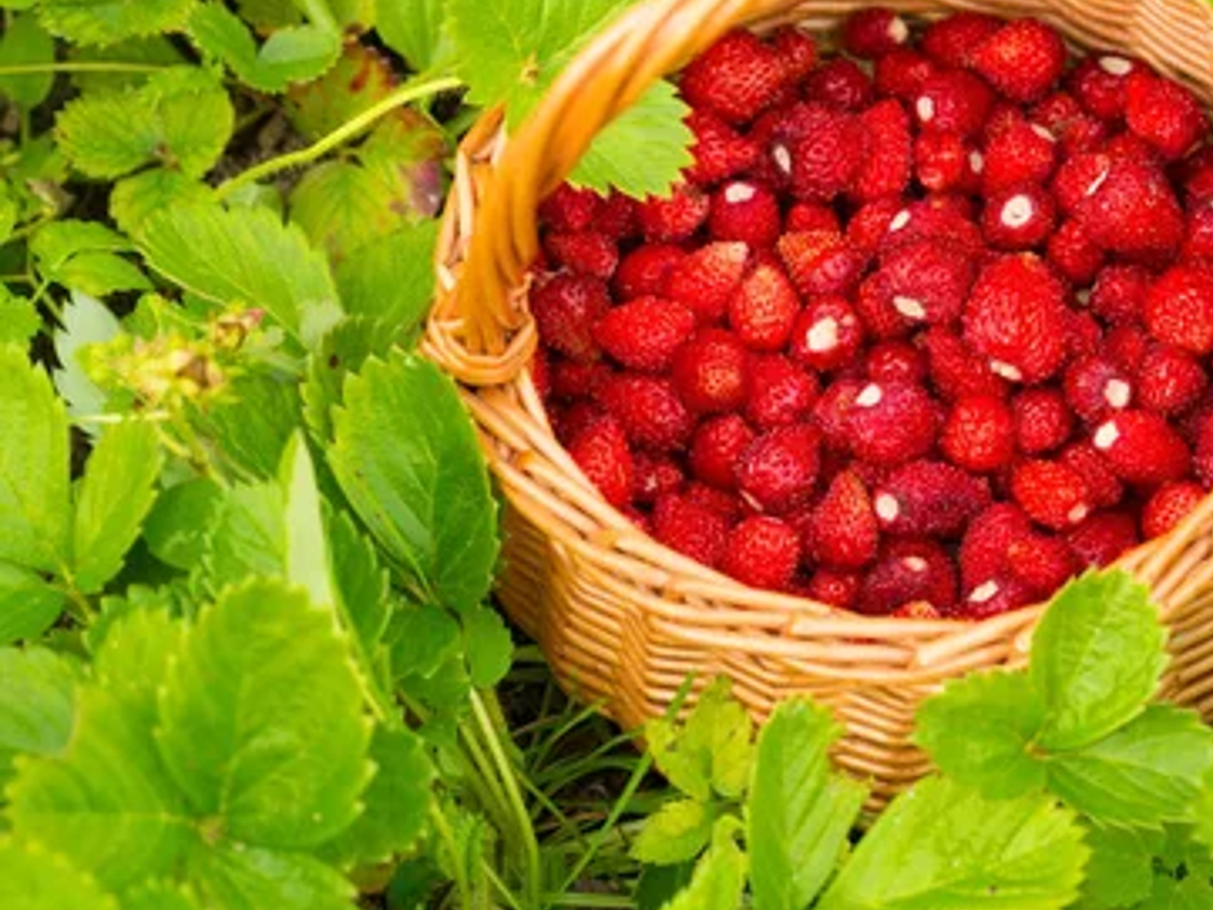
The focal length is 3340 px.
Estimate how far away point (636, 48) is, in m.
0.473
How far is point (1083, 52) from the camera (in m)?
0.593
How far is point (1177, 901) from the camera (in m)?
0.525
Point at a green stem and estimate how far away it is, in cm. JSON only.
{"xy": [347, 129], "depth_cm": 57.8}
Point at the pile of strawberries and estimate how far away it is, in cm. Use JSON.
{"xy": [929, 313], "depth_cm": 55.7}
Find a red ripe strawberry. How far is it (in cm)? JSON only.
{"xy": [1016, 320], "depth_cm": 54.8}
